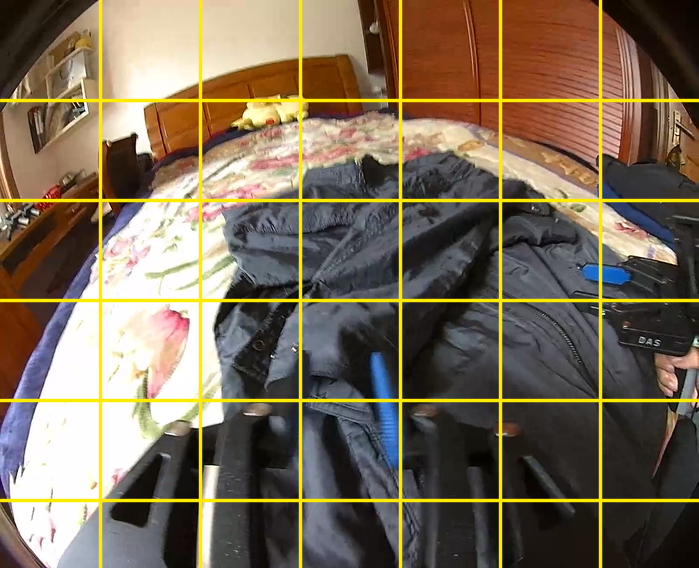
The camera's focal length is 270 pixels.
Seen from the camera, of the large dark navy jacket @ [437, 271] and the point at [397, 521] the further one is the large dark navy jacket @ [437, 271].
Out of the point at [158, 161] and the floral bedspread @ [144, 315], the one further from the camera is the point at [158, 161].
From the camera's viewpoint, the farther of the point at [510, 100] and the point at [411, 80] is the point at [411, 80].
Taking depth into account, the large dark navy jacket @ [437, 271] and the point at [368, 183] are 30.0 centimeters apart.
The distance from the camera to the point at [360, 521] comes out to 10.5 centimeters.
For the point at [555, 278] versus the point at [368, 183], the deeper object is the point at [368, 183].
